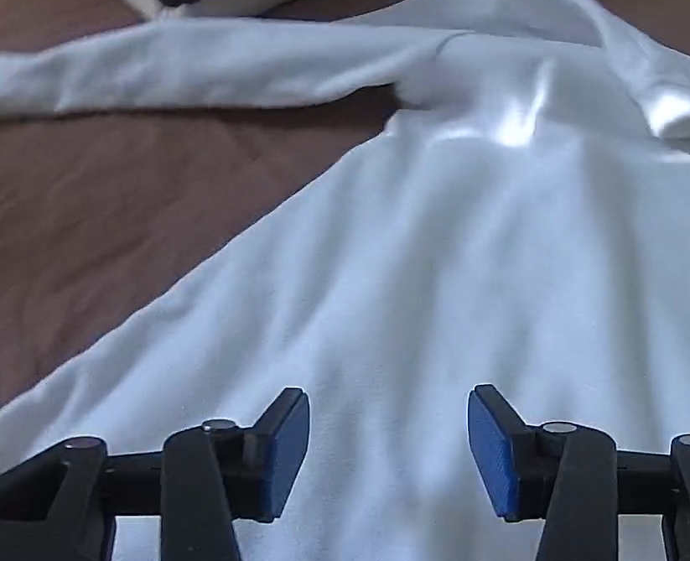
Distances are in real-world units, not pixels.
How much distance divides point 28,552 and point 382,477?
0.134 m

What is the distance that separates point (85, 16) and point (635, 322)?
463 millimetres

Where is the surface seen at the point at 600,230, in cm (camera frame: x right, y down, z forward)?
(9.7, -1.9, 22.4)

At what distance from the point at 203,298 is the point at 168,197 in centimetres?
7.5

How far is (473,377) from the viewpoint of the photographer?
197mm

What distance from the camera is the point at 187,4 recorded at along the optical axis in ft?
1.161

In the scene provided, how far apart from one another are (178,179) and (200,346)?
11.0cm

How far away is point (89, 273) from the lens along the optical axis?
25.7 cm

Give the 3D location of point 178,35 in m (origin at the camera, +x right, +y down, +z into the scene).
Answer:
(-0.097, -0.139, 0.331)

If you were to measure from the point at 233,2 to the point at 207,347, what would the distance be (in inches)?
10.11

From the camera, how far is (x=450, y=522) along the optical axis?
0.556 feet

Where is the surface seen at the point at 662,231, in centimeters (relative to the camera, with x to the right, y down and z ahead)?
(12.3, -1.8, 22.1)

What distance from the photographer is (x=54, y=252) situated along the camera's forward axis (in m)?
0.268

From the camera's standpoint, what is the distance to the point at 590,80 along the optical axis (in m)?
0.271

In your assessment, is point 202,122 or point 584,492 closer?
point 584,492

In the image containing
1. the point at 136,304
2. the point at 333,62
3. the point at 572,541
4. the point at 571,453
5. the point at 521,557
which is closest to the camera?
the point at 572,541

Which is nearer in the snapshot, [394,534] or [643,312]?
[394,534]

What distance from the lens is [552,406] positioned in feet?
0.615

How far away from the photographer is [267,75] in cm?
30.9

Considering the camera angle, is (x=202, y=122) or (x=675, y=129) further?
(x=202, y=122)

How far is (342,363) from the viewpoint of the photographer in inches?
8.12

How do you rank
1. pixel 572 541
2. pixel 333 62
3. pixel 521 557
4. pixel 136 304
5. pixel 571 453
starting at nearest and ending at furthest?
pixel 572 541
pixel 571 453
pixel 521 557
pixel 136 304
pixel 333 62

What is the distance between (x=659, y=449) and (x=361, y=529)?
95mm
